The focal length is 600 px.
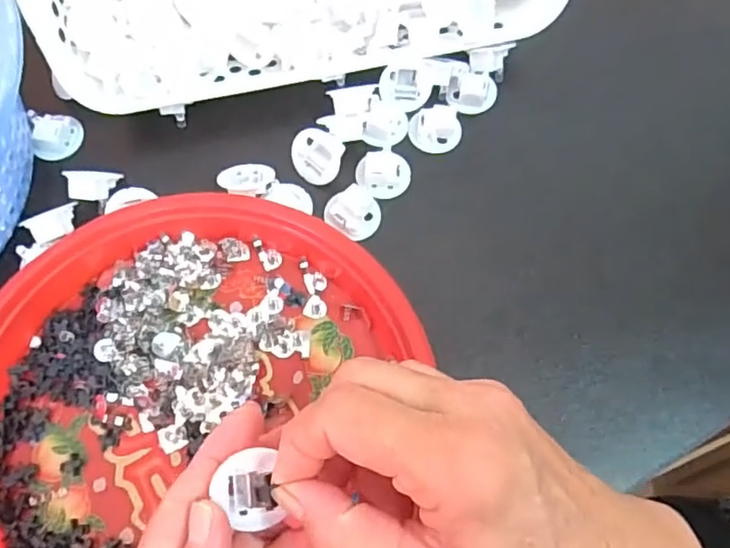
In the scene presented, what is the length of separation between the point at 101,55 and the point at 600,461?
1.156 feet

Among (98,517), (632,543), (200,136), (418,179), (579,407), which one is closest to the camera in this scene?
(632,543)

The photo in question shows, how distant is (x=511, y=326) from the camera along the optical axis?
0.35 m

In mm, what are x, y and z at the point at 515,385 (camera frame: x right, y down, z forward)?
(83, 61, 333)

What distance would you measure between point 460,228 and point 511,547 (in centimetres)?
22.5

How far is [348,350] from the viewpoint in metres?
0.32

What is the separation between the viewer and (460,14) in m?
0.37

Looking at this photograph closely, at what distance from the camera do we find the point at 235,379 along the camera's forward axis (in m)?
0.31

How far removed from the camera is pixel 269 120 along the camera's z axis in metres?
0.42

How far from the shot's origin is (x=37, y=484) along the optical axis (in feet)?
0.96

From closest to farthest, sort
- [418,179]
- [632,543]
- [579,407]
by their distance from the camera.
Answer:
[632,543]
[579,407]
[418,179]

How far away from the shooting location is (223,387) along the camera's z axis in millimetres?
311

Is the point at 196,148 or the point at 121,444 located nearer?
the point at 121,444

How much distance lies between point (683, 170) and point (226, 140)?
310mm

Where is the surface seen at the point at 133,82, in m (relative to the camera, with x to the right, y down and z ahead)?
(-0.137, -0.113, 0.347)

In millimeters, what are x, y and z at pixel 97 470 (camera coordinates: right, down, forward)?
(-135, 99, 295)

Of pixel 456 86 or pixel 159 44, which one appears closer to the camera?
pixel 159 44

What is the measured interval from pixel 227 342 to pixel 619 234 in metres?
0.24

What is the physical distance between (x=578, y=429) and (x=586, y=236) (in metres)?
0.12

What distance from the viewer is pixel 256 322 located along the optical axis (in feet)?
1.07

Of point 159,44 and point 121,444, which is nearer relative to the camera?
point 121,444

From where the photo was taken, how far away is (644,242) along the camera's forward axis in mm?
364

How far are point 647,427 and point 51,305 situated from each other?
32.6 centimetres
